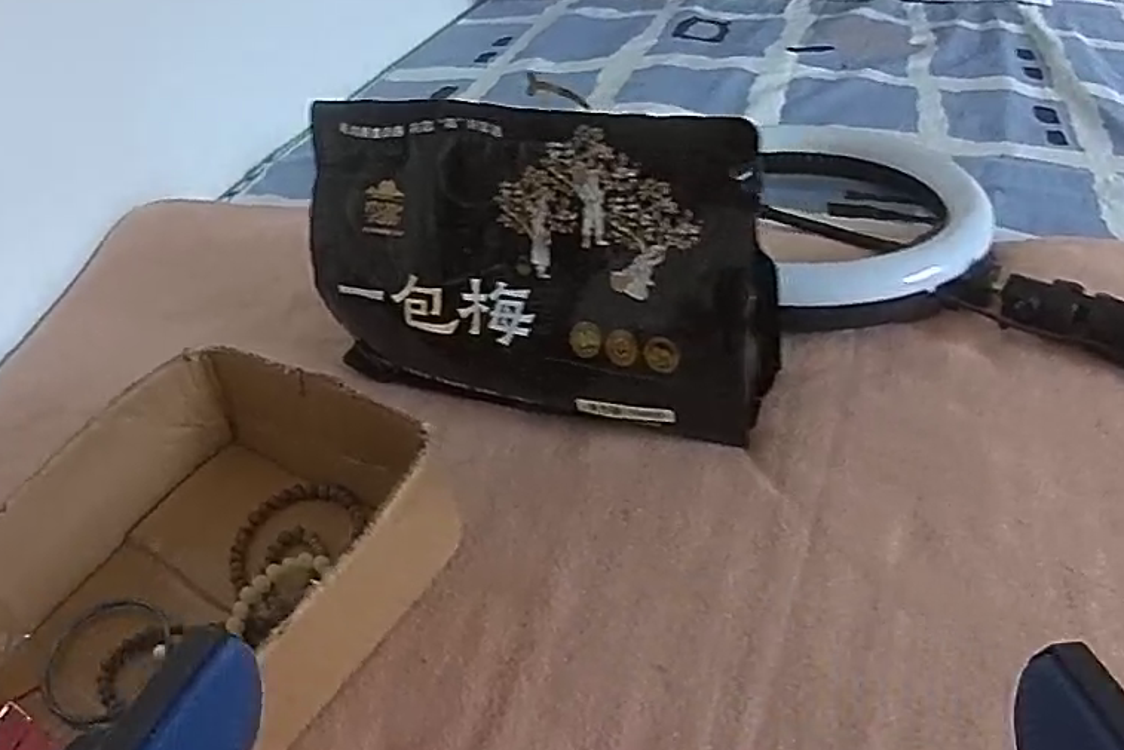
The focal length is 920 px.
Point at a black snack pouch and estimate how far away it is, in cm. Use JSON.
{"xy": [551, 259], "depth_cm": 41.8}
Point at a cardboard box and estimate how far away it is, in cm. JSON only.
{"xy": [140, 507], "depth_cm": 40.4}
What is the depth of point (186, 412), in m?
0.42
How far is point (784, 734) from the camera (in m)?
0.30
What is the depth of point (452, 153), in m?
0.42
